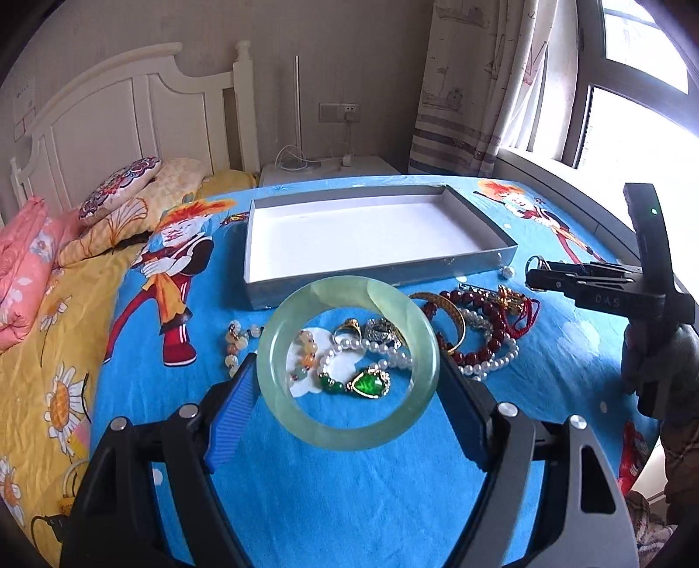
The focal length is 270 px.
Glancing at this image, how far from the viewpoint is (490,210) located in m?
0.40

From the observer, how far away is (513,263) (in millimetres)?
291

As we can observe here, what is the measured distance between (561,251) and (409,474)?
0.39m

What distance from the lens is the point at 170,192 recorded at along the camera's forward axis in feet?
2.21

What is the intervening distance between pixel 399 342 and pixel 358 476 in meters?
0.10

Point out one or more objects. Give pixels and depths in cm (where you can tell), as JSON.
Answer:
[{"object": "nightstand", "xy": [328, 171], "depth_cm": 91.5}, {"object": "white floor", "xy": [371, 237], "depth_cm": 31.3}, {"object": "pale green jade bangle", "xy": [284, 401]}, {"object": "green pendant", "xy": [369, 385], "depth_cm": 17.2}]

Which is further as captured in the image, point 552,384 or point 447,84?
point 447,84

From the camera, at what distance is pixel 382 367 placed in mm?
187

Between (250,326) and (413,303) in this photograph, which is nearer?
(413,303)

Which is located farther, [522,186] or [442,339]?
[522,186]

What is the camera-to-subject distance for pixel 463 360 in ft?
0.61

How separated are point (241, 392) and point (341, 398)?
103 mm

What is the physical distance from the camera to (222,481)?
12.2 centimetres

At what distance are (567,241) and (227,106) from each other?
1.14 meters

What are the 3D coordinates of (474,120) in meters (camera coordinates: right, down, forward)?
(0.418, -0.560, 0.702)

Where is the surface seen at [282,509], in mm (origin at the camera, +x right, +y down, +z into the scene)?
(-39, 129, 114)

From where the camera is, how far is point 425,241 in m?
0.31

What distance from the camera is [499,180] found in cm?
53.9
